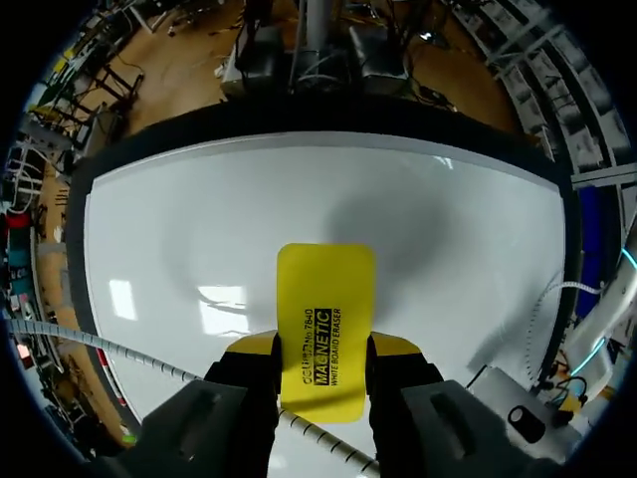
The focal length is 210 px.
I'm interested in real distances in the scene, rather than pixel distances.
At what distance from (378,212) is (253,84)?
0.83m

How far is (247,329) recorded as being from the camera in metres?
0.18

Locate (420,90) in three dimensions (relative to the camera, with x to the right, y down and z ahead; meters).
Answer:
(0.598, -0.949, 0.936)

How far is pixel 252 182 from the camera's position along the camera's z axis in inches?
7.01

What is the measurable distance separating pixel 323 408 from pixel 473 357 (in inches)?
9.32

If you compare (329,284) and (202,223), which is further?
(202,223)

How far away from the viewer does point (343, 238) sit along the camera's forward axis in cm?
18.3

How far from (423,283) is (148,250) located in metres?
0.29

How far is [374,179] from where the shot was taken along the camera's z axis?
184 millimetres

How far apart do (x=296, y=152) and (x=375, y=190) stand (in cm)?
8.1

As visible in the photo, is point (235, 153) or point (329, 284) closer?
point (329, 284)

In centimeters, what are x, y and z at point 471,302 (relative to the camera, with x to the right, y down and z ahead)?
(17.2, 6.8, 19.4)

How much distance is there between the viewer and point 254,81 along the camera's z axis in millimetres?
617

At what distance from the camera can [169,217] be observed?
17.3 centimetres

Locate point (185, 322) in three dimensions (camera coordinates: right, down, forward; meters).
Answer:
(-0.145, 0.082, 0.175)

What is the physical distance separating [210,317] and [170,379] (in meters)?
0.13

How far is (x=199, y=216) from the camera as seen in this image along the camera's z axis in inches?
6.90

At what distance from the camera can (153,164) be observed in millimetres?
170

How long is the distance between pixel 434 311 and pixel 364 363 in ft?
0.46

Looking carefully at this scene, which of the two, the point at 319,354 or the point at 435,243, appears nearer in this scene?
the point at 319,354

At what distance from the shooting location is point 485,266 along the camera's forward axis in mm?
194
